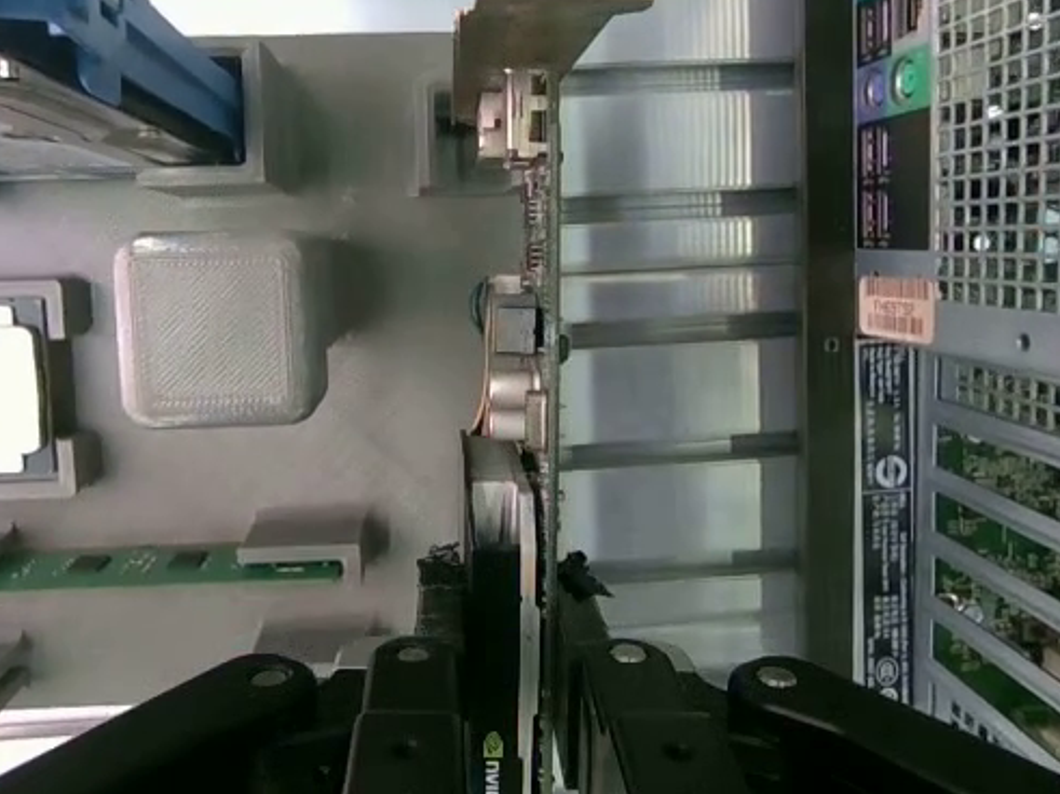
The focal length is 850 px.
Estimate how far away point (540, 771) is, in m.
0.132
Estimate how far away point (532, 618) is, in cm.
13.4
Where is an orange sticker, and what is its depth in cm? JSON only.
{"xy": [892, 305], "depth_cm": 23.8}
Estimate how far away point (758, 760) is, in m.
0.097
